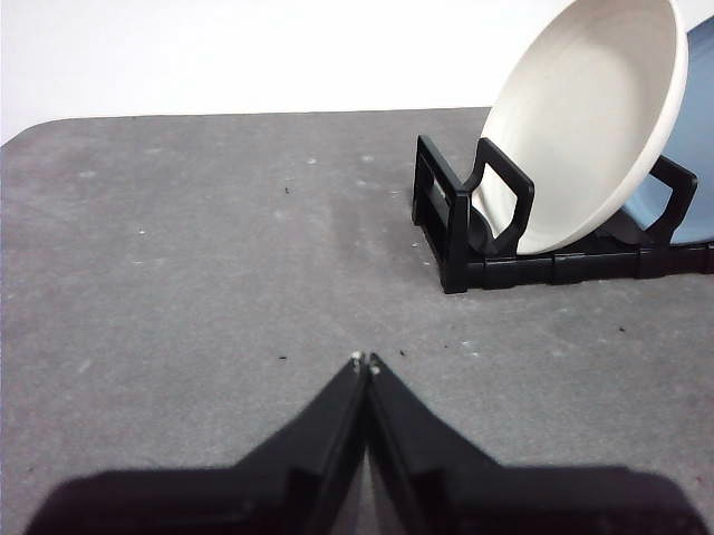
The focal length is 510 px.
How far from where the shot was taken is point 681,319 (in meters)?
0.338

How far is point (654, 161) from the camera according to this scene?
0.292 metres

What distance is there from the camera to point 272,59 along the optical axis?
2.326 feet

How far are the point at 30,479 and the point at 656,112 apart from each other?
38.3 cm

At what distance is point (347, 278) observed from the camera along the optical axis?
1.242 feet

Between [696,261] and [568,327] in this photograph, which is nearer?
[568,327]

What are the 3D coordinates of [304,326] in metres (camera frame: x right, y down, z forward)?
(-0.040, 0.038, 0.330)

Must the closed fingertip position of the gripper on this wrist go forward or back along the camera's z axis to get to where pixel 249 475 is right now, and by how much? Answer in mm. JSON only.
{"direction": "back", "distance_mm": 67}

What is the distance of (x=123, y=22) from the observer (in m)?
0.663

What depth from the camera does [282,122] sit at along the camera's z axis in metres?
0.698

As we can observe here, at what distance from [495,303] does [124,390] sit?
0.239 meters

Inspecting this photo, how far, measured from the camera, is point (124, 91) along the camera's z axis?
70.6 centimetres

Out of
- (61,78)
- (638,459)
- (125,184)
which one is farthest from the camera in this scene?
(61,78)

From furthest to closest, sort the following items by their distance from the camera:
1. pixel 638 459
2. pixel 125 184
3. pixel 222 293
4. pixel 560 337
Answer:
pixel 125 184, pixel 222 293, pixel 560 337, pixel 638 459

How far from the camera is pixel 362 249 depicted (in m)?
0.416

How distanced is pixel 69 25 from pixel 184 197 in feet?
1.190

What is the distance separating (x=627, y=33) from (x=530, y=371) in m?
0.241

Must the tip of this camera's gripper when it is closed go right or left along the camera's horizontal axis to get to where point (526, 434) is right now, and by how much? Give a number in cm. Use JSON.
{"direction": "right", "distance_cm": 8.1}

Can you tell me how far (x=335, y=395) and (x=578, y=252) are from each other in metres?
0.314

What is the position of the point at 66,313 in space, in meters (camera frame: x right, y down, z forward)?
(-0.198, 0.030, 0.338)

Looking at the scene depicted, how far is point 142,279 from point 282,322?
119 millimetres

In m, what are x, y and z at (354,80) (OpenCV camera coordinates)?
(-0.017, -0.274, 0.738)

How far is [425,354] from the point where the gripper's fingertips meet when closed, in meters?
0.191

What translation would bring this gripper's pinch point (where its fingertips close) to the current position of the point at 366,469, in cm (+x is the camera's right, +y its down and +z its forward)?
(-0.1, 6.6, 11.9)

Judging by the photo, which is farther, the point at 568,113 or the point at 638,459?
the point at 568,113

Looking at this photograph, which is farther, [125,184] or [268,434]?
[125,184]

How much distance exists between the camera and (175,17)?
2.190ft
